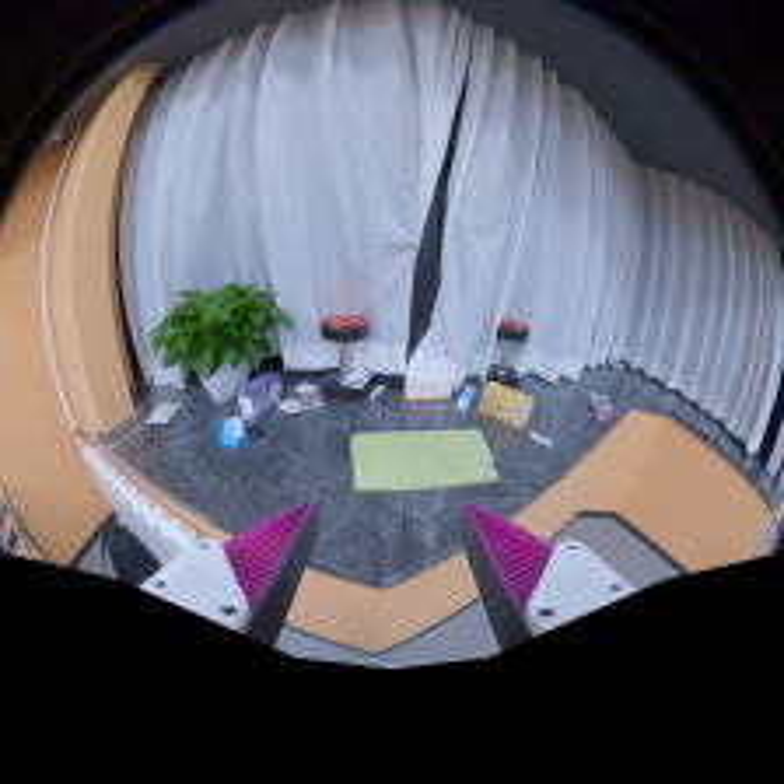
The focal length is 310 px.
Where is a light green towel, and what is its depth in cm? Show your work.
Pixel: (425, 460)
Edges: (351, 463), (491, 457)
Size in pixels = sqrt((491 - 351)^2 + (463 - 457)^2) = 140 px
True size ≈ 37.0 cm
Depth = focal length * true size / size in pixels = 310 * 37.0 / 140 = 81.9 cm
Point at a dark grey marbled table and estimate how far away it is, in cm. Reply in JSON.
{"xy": [334, 519], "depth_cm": 60.4}
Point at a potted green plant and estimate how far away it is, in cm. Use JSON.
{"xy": [222, 334], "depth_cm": 78.8}
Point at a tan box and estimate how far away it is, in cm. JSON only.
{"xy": [509, 404], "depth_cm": 95.8}
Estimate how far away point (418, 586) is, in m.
0.573
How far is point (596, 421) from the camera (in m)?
1.018
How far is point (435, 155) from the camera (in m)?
0.699
